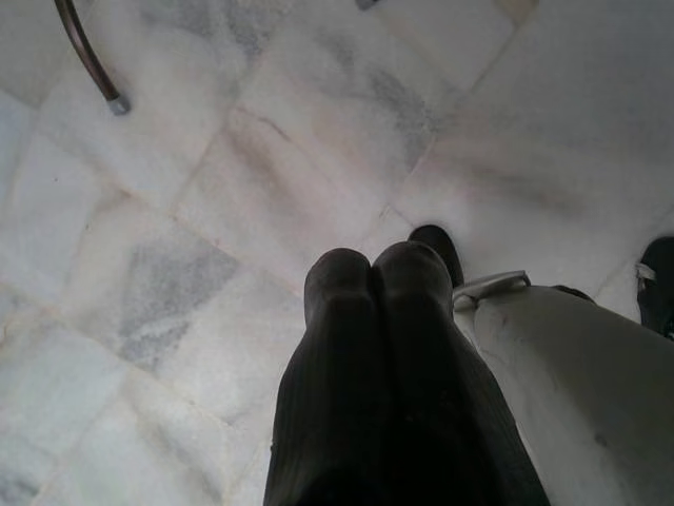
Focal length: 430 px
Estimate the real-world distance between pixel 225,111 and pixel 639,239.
59.5 centimetres
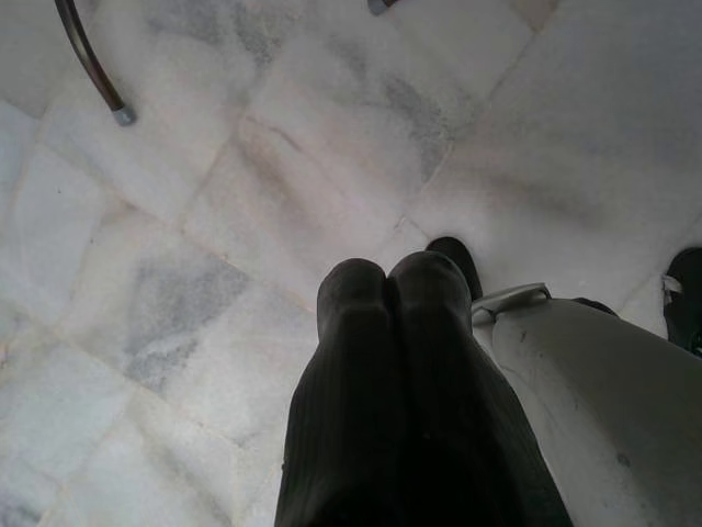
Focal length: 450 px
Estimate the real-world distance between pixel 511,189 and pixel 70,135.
63.4 centimetres
